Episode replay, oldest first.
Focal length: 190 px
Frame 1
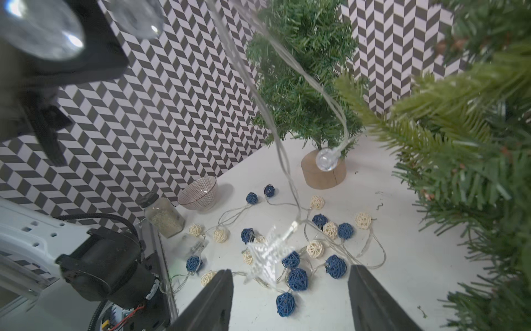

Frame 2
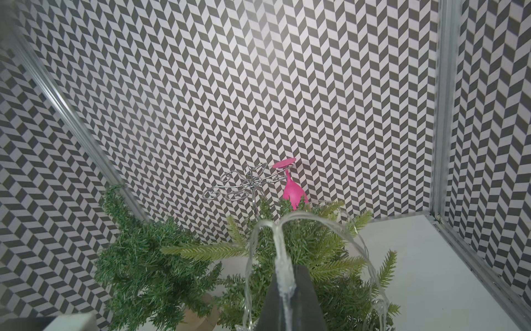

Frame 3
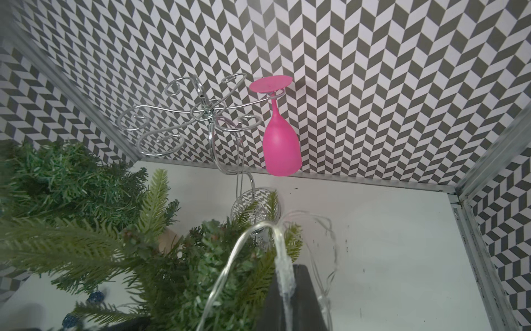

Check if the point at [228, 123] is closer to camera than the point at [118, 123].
yes
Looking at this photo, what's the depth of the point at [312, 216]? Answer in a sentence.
Seen from the camera, the point at [312, 216] lies at a depth of 52.1 centimetres.
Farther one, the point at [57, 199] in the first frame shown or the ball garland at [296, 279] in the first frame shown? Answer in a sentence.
Depth comparison of the point at [57, 199] in the first frame shown and the ball garland at [296, 279] in the first frame shown: the farther is the point at [57, 199] in the first frame shown.
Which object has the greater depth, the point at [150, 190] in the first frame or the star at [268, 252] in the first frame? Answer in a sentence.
Of the point at [150, 190] in the first frame and the star at [268, 252] in the first frame, the more distant from the viewpoint is the point at [150, 190] in the first frame.
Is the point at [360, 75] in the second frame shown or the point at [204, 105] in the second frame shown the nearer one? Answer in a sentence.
Of the point at [360, 75] in the second frame shown and the point at [204, 105] in the second frame shown, the camera is closer to the point at [360, 75] in the second frame shown.
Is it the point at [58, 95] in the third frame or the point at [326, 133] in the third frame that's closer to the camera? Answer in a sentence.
Between the point at [58, 95] in the third frame and the point at [326, 133] in the third frame, the one more in the foreground is the point at [326, 133] in the third frame.
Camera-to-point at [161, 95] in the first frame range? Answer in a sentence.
Relative to the camera, the point at [161, 95] in the first frame sits at a depth of 56.6 centimetres.
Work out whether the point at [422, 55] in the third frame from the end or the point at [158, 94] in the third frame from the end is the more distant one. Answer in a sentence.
Out of the point at [422, 55] in the third frame from the end and the point at [158, 94] in the third frame from the end, the one further from the camera is the point at [158, 94] in the third frame from the end.
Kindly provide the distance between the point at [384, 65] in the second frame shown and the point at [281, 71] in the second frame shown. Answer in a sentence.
The straight-line distance between the point at [384, 65] in the second frame shown and the point at [281, 71] in the second frame shown is 26.7 centimetres.
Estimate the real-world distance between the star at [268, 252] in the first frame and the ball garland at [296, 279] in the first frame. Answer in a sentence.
The direct distance between the star at [268, 252] in the first frame and the ball garland at [296, 279] in the first frame works out to 7.9 centimetres.
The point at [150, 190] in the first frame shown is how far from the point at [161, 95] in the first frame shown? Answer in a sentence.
A string stretched from the point at [161, 95] in the first frame shown to the point at [150, 190] in the first frame shown would measure 28.5 centimetres.
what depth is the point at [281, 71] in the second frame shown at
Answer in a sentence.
Relative to the camera, the point at [281, 71] in the second frame shown sits at a depth of 52.4 centimetres.
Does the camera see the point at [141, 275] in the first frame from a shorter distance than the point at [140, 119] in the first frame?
yes
